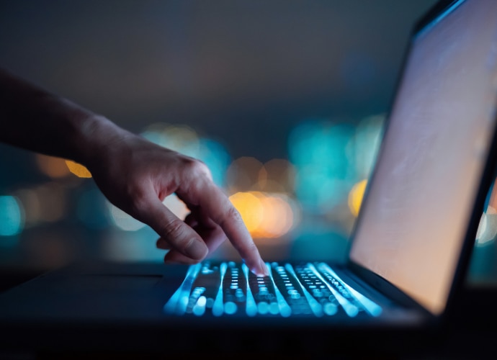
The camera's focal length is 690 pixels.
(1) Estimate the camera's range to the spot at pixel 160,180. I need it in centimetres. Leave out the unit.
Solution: 48.3
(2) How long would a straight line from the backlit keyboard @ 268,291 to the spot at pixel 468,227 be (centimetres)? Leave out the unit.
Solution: 11.6
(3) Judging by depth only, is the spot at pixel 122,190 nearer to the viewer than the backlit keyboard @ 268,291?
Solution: No.
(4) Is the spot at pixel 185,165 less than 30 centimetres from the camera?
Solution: No.
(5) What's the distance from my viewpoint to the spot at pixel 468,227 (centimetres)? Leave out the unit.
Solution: 34.8
